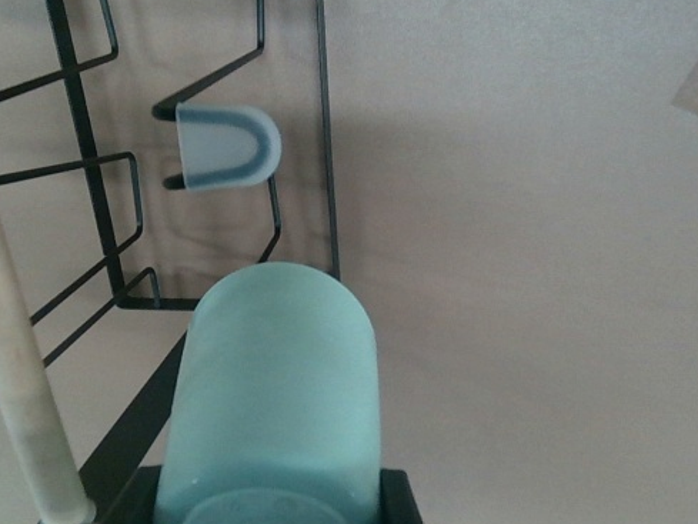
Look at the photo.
Operator: distance from camera to the pale green cup at pixel (269, 443)? Roughly is fine. Answer in a sentence.
Robot: The pale green cup at pixel (269, 443) sits 5 inches from the camera.
Operator: Depth of the spot at (621, 309) from the viewer? Roughly is fine. Tell me briefly.
Robot: The depth of the spot at (621, 309) is 12 inches.
Operator: Compare the spot at (547, 389) with the spot at (688, 156): which one is closer to the camera? Answer in a sentence.
Robot: In the depth comparison of the spot at (547, 389) and the spot at (688, 156), the closer one is the spot at (688, 156).
Operator: Taking depth into account, what's the distance between the spot at (695, 327) and the spot at (688, 156)? Roughly is fine. Answer in a sentence.
Robot: The spot at (688, 156) lies at a distance from the spot at (695, 327) of about 4 inches.
Operator: between the spot at (643, 374) and the spot at (460, 112) which is further from camera
Answer in a sentence.
Robot: Of the spot at (643, 374) and the spot at (460, 112), the one farther from the camera is the spot at (643, 374).
Operator: What's the depth to the spot at (670, 327)? Roughly is fine. Answer in a sentence.
Robot: The distance between the lens and the spot at (670, 327) is 12 inches.
Operator: Estimate the camera's range to the spot at (695, 327). Roughly is fine. Answer in a sentence.
Robot: In camera coordinates, the spot at (695, 327) has a depth of 12 inches.
Operator: How far is the spot at (460, 112) to the pale green cup at pixel (269, 443)? Roughly is fine. Answer in a sentence.
Robot: In the real scene, the spot at (460, 112) and the pale green cup at pixel (269, 443) are separated by 8 inches, point to point.
